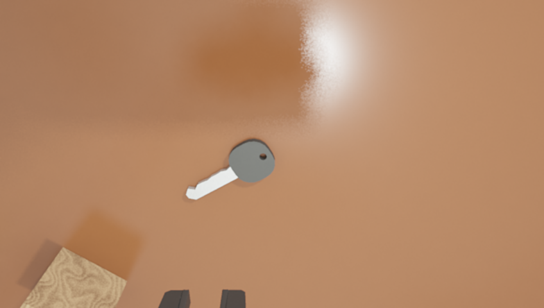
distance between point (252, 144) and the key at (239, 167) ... 1.5 cm
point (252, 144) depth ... 21.4 cm
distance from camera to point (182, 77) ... 20.2 cm
